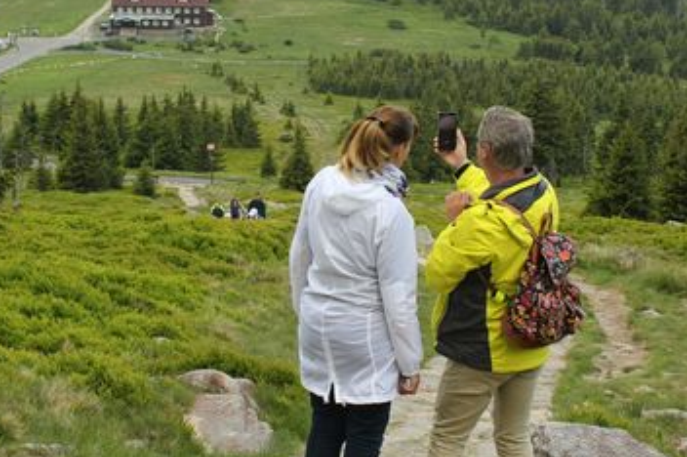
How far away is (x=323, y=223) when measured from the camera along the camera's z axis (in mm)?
7183

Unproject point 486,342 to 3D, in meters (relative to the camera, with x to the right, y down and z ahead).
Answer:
(1.03, 0.82, 7.21)

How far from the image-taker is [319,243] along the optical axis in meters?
7.22

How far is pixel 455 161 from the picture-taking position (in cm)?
785

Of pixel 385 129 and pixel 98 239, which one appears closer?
pixel 385 129

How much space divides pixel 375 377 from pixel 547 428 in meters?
2.86

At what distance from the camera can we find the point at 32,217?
32.1m

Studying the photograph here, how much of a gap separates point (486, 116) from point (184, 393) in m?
5.87

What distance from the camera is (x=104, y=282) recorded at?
17740 mm

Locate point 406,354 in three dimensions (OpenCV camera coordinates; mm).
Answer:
(455, 909, 7243)

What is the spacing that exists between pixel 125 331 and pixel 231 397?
351 centimetres

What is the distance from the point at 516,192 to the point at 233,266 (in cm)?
1764

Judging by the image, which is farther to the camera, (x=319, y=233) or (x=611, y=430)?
(x=611, y=430)

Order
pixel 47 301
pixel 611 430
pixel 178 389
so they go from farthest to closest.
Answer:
pixel 47 301, pixel 178 389, pixel 611 430

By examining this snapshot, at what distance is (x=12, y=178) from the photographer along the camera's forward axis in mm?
29349

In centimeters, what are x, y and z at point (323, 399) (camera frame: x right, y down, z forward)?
(-16, 128, 747)

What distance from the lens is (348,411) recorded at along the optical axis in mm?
7578

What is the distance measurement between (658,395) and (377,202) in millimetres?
9391

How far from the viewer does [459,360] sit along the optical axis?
24.1ft

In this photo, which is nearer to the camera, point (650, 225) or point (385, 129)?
point (385, 129)

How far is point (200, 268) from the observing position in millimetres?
23618

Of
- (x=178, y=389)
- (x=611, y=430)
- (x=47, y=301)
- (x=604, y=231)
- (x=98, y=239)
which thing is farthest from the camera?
(x=604, y=231)

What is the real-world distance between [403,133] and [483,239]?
97cm
